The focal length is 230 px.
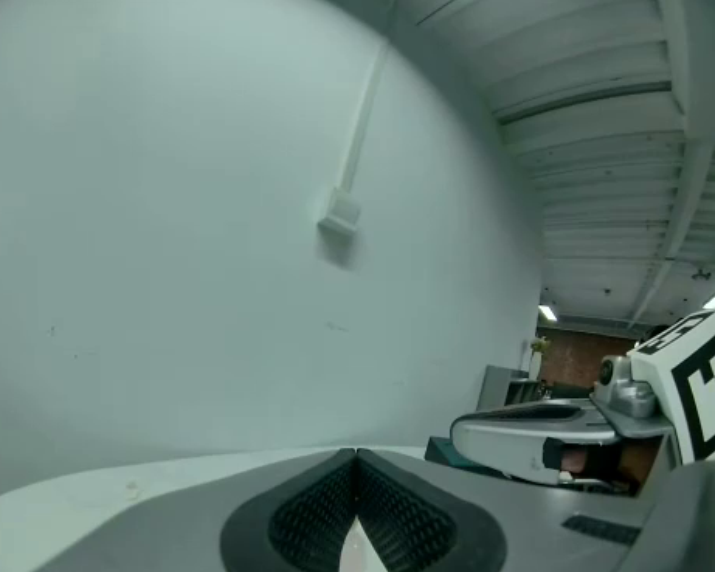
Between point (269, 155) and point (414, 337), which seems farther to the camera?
point (414, 337)

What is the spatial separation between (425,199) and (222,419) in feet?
2.759

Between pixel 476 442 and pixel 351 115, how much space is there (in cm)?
75.3

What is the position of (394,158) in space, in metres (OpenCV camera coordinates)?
(0.112, -0.389, 0.689)

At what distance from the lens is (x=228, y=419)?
0.391 meters

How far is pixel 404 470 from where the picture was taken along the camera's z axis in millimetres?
73

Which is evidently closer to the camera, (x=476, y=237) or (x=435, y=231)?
(x=435, y=231)

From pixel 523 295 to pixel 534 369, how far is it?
1.805ft

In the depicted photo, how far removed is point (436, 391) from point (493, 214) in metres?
0.899

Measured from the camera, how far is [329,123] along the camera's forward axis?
560 mm

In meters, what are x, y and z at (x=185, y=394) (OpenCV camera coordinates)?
(-0.331, 0.195, 0.352)

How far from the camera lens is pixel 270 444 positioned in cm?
43.4

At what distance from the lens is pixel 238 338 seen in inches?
16.68

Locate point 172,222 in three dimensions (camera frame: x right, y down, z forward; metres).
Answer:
(-0.333, -0.130, 0.366)

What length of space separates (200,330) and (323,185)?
41.6 cm

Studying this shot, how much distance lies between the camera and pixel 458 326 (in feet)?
2.861

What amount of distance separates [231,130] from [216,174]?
0.108 m

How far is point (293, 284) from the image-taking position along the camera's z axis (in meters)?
0.499

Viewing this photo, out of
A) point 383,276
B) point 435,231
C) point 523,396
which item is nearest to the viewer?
point 383,276

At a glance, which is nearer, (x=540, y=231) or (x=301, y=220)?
(x=301, y=220)

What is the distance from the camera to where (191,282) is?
381 millimetres

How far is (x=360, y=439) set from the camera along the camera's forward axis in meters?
0.580

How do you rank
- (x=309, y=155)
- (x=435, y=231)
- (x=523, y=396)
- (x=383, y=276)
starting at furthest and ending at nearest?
(x=523, y=396) > (x=435, y=231) > (x=383, y=276) > (x=309, y=155)
